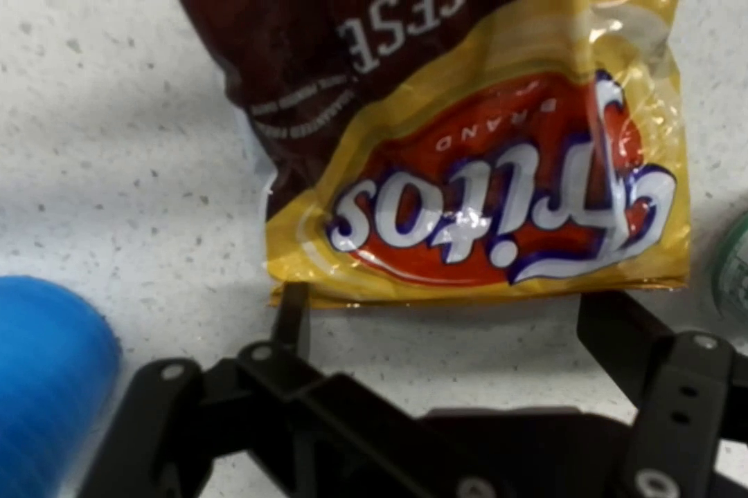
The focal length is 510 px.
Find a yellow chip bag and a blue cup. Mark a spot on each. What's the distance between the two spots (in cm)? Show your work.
Yellow chip bag: at (466, 125), depth: about 11.6 cm
Blue cup: at (10, 353), depth: about 13.9 cm
Offset across the image: about 13.3 cm
Depth offset = 13.9 - 11.6 = 2.3 cm
Straight-line distance = sqrt(offset across the image^2 + depth offset^2) = sqrt(13.3^2 + 2.3^2) = 13.5 cm
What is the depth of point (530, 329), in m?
0.173
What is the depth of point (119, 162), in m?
0.147
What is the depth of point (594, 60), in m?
0.105
